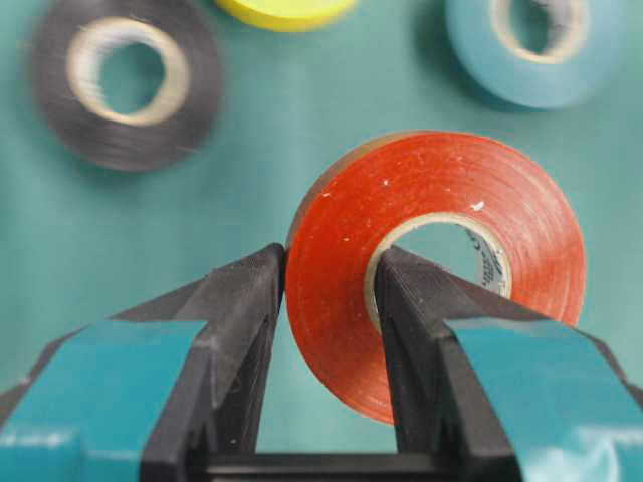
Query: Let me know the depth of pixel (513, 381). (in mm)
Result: Approximately 78mm.
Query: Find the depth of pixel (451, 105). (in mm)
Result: It's roughly 268mm from the lens.
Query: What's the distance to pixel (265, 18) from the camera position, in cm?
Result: About 24.4cm.
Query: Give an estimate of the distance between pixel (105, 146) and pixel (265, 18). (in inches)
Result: About 3.0in.
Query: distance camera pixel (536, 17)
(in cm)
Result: That's 27.2cm.
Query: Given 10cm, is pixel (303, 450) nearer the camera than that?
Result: No
